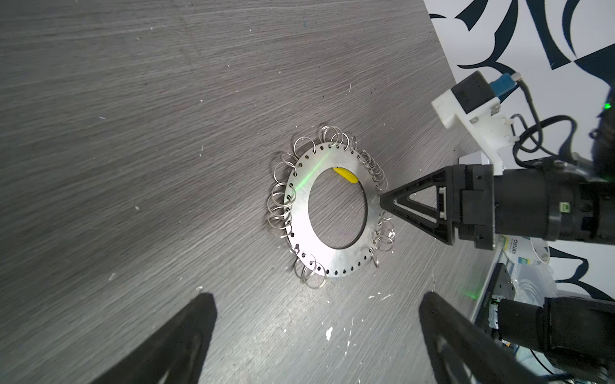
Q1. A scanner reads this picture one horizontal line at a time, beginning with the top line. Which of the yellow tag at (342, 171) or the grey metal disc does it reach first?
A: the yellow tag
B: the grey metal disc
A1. A: the yellow tag

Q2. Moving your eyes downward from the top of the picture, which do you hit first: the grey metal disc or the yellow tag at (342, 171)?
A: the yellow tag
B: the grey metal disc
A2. A: the yellow tag

